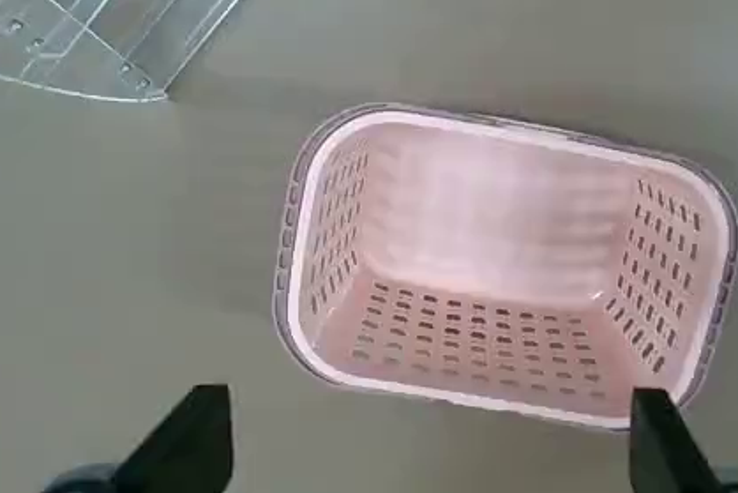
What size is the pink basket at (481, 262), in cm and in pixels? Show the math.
Actual size ≈ 29.8 cm
Opposite edges: (284, 230), (726, 301)
Apparent size = sqrt((726 - 284)^2 + (301 - 230)^2) = 448 px
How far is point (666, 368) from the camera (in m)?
0.491
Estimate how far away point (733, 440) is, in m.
0.675
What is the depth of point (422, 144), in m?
0.604
